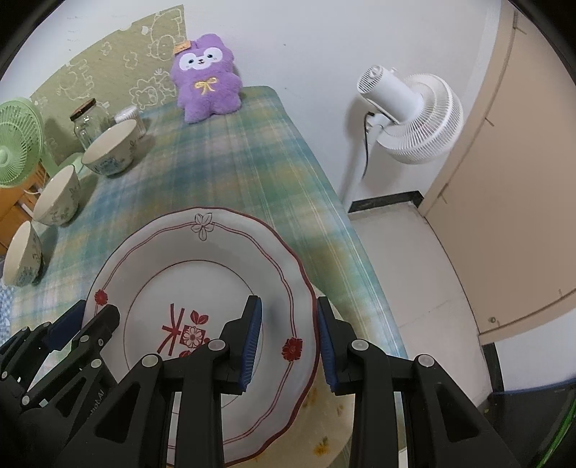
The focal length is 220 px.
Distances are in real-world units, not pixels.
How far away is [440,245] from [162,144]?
4.346 feet

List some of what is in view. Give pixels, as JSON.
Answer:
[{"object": "yellow-flowered plate", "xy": [324, 424]}]

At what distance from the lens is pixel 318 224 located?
9.55 inches

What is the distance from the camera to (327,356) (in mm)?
83

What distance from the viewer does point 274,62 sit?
0.413m

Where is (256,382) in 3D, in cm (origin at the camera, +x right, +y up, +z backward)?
(-1.7, -7.6, -10.6)

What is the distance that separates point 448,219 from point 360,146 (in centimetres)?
65.4

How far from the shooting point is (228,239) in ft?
0.475

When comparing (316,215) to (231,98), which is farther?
(231,98)

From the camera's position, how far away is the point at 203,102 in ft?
1.109

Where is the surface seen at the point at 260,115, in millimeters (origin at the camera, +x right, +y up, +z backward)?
(-49, 252, -370)

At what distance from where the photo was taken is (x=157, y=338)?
5.10 inches

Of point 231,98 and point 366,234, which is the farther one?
point 366,234

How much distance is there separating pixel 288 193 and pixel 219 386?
0.232 meters

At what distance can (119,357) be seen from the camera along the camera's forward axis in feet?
0.367

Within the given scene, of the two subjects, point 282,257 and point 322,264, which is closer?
point 282,257

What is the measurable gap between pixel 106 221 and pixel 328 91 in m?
0.631

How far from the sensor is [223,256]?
0.487ft
